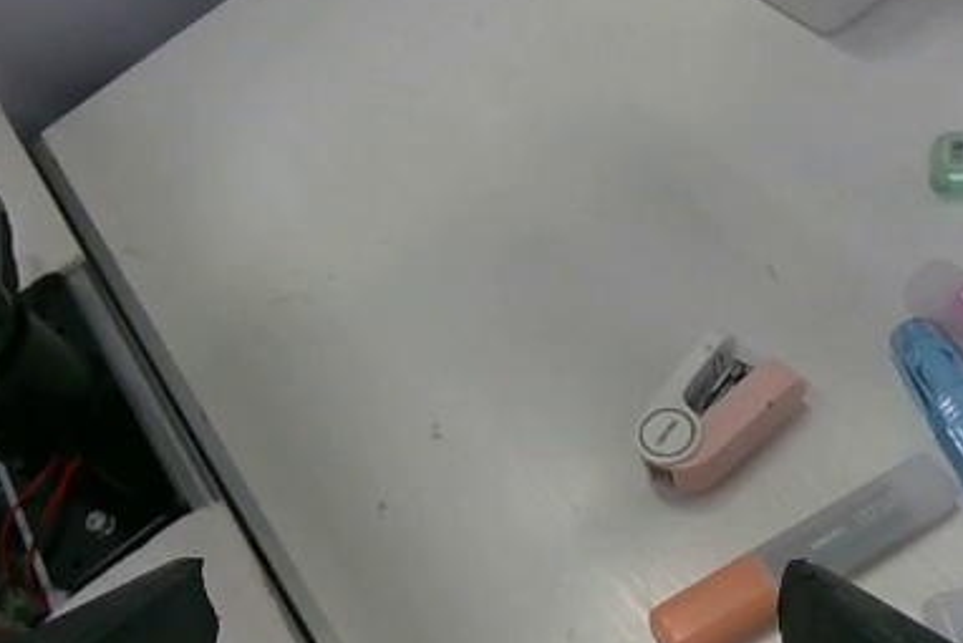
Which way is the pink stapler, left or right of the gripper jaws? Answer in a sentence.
That's right.
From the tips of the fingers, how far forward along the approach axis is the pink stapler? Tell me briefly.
About 176 millimetres, forward only.
